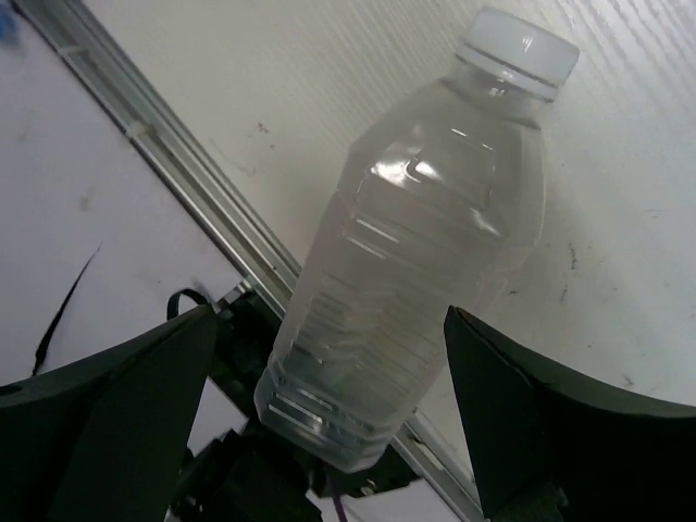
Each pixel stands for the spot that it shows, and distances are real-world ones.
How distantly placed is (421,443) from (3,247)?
0.412 m

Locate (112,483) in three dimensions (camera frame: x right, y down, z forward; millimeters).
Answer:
(-47, 43, 85)

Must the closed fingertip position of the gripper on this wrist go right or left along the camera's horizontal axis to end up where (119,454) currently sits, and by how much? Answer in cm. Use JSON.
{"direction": "left", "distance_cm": 4.1}

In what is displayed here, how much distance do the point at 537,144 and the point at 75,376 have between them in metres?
0.202

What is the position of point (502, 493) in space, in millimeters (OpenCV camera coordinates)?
(35, 51, 96)

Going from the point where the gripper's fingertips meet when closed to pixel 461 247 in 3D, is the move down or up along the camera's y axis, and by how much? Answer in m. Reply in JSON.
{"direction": "up", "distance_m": 0.027}

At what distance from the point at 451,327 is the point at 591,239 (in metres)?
0.117

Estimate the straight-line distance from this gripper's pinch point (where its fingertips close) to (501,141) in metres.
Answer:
0.122

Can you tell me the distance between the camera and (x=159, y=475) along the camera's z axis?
0.348 feet

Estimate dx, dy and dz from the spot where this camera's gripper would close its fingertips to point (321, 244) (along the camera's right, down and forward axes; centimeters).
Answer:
(-1.0, -3.0, 10.3)

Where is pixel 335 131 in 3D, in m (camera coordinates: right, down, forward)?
(-0.007, -0.074, 0.232)

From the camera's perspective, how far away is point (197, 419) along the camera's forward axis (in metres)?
0.419

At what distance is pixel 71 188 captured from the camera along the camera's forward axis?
32.2 centimetres

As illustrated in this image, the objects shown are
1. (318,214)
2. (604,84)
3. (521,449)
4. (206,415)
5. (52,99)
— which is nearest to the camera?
(521,449)

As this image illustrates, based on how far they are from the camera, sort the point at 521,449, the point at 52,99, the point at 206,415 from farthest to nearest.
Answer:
the point at 206,415 → the point at 52,99 → the point at 521,449

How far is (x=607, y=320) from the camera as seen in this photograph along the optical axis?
0.227m

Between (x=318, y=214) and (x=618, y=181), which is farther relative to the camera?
(x=318, y=214)

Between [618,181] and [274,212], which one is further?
[274,212]

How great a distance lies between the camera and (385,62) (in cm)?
20.7

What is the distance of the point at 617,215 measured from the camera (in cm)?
20.2

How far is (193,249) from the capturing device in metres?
0.305

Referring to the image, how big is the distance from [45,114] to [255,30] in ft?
0.591

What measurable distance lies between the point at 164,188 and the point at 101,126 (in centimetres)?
5.8

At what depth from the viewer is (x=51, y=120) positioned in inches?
11.64

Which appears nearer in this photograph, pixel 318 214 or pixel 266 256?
pixel 318 214

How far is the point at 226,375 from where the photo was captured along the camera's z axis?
0.365 metres

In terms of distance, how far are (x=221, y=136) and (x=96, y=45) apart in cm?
9.7
